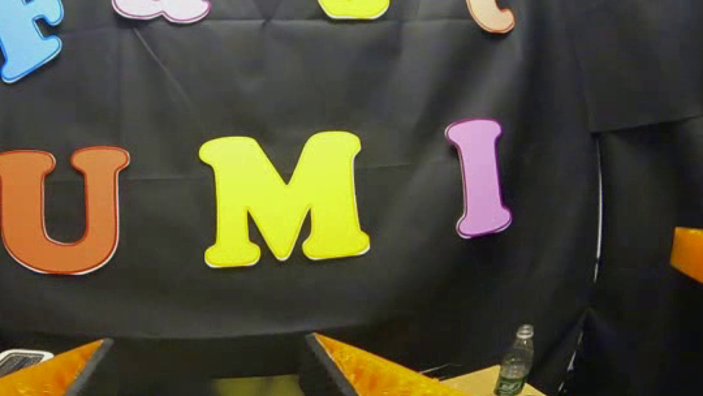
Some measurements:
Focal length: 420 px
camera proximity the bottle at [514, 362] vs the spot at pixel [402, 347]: bottle at [514, 362]
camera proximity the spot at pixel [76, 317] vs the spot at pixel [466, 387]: spot at pixel [76, 317]
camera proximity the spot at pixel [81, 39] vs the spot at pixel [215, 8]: spot at pixel [81, 39]
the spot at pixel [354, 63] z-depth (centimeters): 84.1
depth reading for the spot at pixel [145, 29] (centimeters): 70.5
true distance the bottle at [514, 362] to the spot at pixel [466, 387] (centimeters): 19.4
